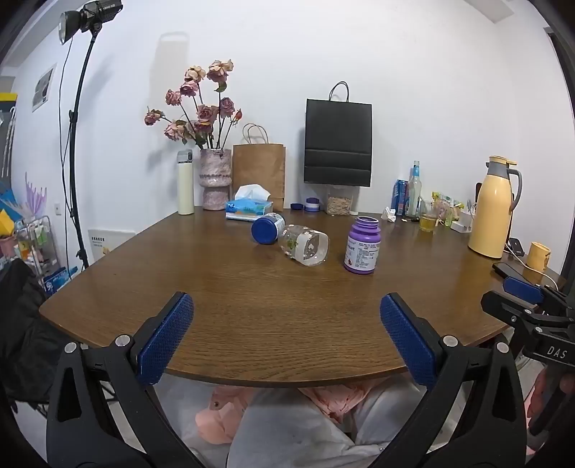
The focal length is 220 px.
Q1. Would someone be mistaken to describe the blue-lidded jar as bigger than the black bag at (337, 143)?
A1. Yes

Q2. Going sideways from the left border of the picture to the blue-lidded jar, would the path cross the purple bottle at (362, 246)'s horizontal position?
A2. No

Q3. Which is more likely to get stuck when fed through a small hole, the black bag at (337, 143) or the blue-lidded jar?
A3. The black bag

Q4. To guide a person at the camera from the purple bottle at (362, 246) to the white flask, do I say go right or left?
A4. Left

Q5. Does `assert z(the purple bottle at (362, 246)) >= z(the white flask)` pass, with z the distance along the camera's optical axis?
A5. No

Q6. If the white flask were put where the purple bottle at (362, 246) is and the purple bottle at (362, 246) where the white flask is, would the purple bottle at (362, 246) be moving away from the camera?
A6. Yes

